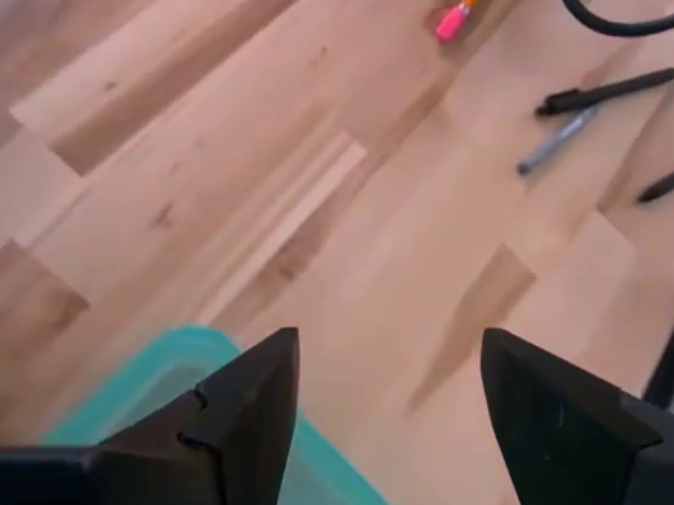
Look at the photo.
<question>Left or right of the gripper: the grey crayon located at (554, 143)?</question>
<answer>right</answer>
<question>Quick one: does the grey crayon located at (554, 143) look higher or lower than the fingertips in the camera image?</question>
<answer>higher</answer>
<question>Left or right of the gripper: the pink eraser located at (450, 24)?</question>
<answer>right</answer>
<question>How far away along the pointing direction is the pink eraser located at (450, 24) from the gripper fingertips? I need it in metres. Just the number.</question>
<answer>0.238</answer>
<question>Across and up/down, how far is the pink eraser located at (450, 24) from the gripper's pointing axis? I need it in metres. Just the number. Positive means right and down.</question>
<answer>0.048, -0.095</answer>
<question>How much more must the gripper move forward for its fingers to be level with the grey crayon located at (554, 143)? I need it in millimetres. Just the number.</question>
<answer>229</answer>
